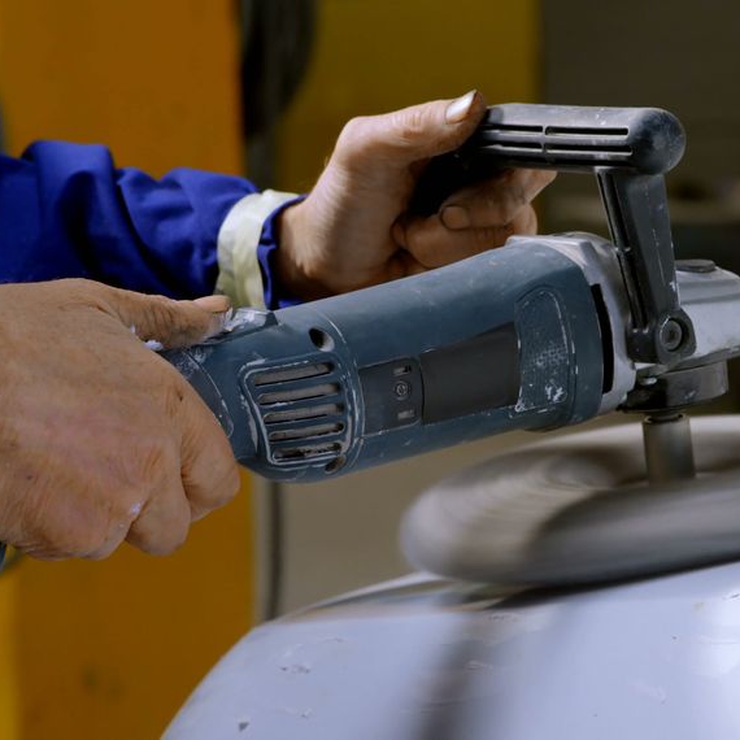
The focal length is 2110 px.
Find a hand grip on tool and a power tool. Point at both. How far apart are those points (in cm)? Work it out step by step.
Hand grip on tool: at (622, 191), depth ≈ 81.4 cm
Power tool: at (493, 323), depth ≈ 81.4 cm
Offset in the image plane ≈ 7.2 cm
Depth offset = 81.4 − 81.4 = 0.0 cm
Straight-line distance = √(offset in the image plane² + depth offset²) = √(7.2² + 0.0²) = 7.2 cm
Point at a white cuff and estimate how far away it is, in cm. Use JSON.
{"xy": [246, 247], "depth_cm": 99.4}
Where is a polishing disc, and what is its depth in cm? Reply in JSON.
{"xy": [679, 517], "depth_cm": 82.5}
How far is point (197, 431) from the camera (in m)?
0.747
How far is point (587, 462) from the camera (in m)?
0.930
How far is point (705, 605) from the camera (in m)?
0.778
